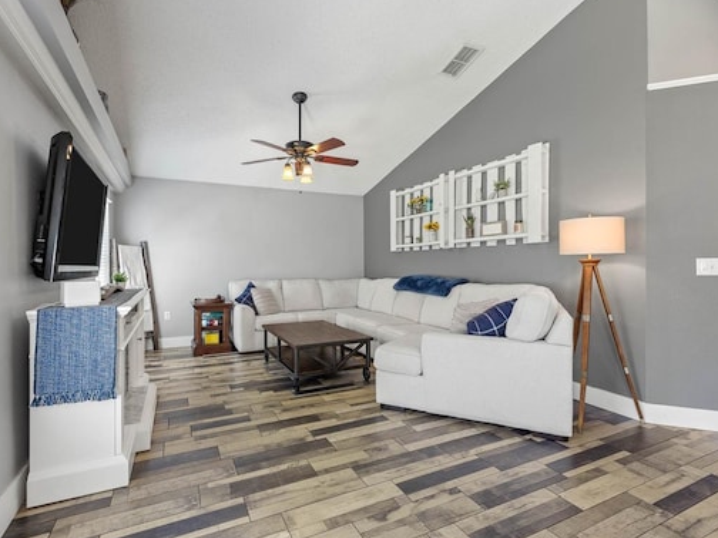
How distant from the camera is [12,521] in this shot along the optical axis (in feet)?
5.62

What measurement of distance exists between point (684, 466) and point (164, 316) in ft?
17.7

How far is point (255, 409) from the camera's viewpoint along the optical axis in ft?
9.99

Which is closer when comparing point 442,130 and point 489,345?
point 489,345

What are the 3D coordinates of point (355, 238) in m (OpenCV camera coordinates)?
(-0.07, -0.53, 6.75)

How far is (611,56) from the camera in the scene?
10.0 feet

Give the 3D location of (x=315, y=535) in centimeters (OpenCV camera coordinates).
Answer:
(-18, 111, 166)

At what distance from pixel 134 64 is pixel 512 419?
12.8 ft

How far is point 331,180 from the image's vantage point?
596cm

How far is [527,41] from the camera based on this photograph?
3.66 meters

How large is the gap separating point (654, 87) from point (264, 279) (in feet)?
16.0

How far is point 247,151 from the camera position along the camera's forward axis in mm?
4820

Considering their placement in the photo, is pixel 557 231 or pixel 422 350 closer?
pixel 422 350

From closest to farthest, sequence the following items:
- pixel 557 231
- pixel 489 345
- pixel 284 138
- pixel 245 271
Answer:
pixel 489 345, pixel 557 231, pixel 284 138, pixel 245 271

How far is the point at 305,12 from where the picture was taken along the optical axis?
2901 mm

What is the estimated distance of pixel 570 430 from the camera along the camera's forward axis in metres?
2.54

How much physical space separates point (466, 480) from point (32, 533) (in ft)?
6.53

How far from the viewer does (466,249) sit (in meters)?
4.61

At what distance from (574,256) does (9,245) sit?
3784 mm

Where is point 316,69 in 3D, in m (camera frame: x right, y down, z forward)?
(-0.38, -1.80, 3.50)

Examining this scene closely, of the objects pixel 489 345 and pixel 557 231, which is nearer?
pixel 489 345

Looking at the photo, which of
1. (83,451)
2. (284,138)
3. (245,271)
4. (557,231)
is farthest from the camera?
(245,271)

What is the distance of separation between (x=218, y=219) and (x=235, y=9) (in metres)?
3.31
